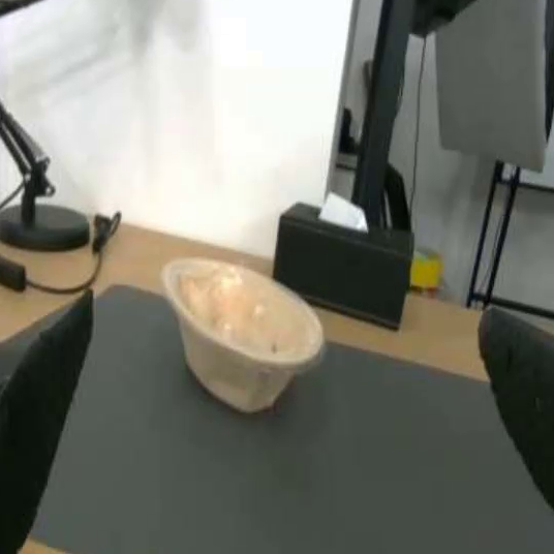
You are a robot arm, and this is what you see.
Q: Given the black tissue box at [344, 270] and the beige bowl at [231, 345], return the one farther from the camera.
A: black tissue box
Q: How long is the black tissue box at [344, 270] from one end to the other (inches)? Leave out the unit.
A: 7.7
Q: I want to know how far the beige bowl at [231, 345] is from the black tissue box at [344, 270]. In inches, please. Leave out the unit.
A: 13.8
